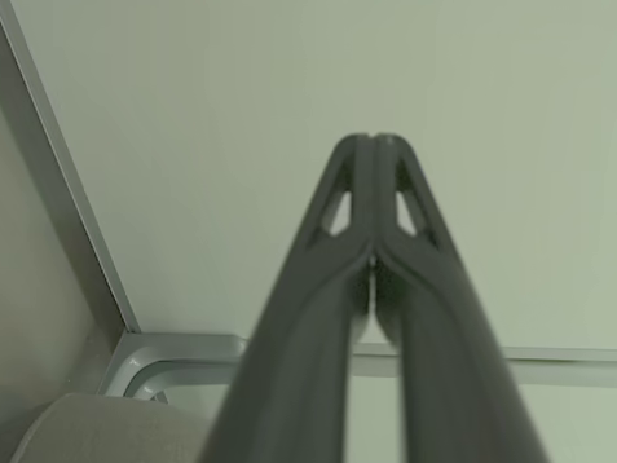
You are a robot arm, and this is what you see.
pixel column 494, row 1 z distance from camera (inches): 21.9
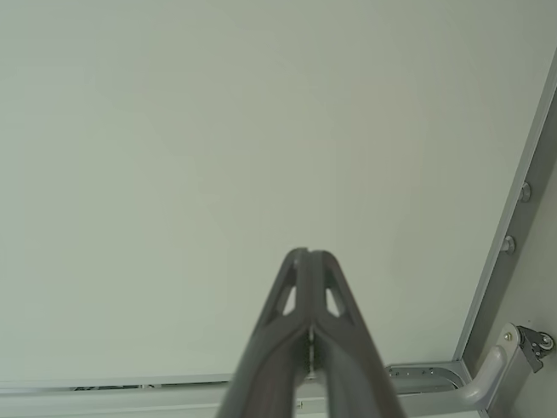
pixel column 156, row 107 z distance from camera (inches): 23.5
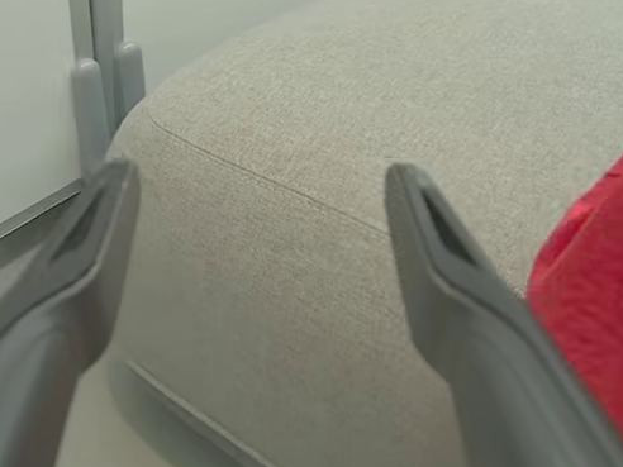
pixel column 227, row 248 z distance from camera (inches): 15.5
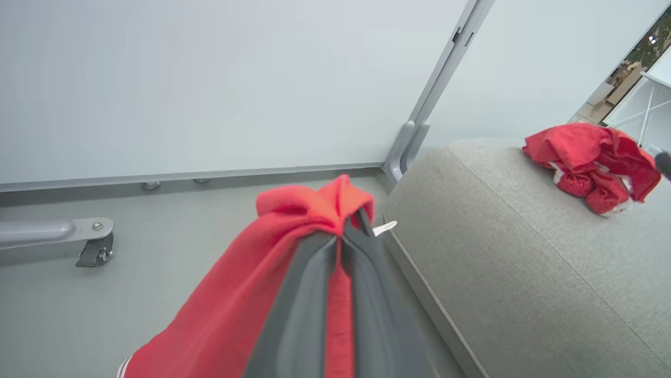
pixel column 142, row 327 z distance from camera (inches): 16.9
